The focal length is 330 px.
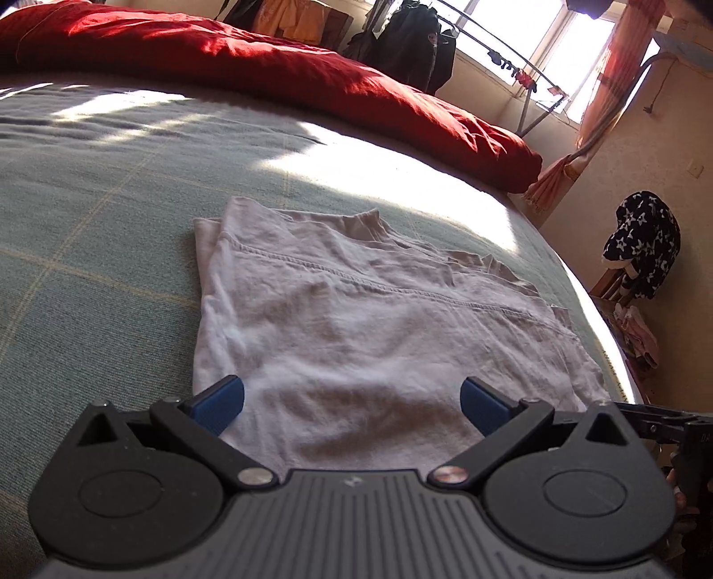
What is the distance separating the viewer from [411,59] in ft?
4.230

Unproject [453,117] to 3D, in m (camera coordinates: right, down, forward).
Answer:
(0.304, -0.551, 0.856)

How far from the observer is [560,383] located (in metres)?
0.292

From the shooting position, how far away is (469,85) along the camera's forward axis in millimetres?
2190

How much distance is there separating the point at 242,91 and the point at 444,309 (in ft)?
2.050

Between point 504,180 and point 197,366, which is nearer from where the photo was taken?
point 197,366

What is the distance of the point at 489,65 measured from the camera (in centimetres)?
203.5

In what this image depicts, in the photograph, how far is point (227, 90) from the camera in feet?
1.872

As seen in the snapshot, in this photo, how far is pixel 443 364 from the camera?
238 millimetres

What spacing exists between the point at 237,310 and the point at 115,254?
0.102 meters

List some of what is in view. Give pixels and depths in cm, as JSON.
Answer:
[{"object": "pale lilac-white garment", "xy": [357, 321], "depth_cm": 23.3}, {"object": "green bed cover", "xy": [89, 223], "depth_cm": 19.0}, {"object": "red duvet", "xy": [268, 71], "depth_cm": 56.5}, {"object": "clothes rack", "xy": [513, 67], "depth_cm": 190.5}]

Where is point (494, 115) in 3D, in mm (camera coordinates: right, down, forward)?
(1258, -1642, 2413)

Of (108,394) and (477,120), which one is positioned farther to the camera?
(477,120)

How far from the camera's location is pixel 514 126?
7.307 feet

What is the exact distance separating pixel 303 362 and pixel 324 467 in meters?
0.063

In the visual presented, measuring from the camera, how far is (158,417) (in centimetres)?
7.8

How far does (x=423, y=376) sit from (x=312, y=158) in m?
0.359

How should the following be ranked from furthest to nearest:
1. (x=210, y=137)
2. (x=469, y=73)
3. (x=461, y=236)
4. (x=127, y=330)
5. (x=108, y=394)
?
1. (x=469, y=73)
2. (x=461, y=236)
3. (x=210, y=137)
4. (x=127, y=330)
5. (x=108, y=394)
